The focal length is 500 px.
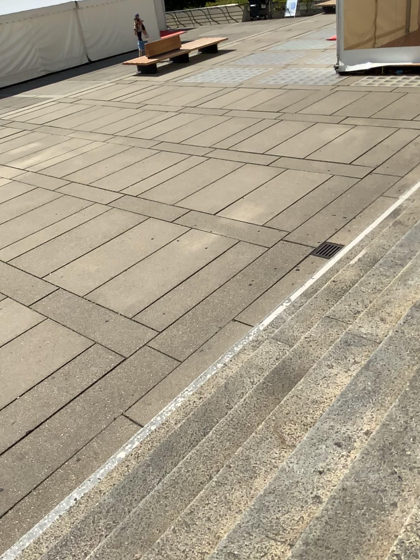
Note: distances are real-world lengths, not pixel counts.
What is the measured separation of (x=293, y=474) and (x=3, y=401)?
2.59m

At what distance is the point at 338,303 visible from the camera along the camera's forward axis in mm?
3778

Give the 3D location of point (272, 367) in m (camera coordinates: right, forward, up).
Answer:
(0.42, 3.38, -0.58)

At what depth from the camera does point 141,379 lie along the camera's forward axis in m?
3.91

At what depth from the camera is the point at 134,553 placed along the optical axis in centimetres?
227

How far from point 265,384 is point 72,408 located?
1513mm

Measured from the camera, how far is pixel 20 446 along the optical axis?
348 cm

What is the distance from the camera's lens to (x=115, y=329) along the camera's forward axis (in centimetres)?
459

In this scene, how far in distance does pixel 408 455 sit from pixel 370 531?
0.37 m

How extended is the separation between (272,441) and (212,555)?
2.31 feet

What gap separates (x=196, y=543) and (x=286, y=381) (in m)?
1.20

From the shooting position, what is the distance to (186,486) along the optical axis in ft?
8.26

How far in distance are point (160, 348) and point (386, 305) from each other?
1.86 meters

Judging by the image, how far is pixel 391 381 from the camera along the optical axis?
2.47 metres

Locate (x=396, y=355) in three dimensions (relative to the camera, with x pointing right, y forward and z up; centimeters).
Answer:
(99, 269, -40)

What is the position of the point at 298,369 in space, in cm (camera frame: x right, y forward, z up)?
(55, 315, -56)

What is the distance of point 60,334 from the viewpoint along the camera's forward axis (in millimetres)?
4556

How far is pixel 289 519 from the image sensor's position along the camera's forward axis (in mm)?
1984
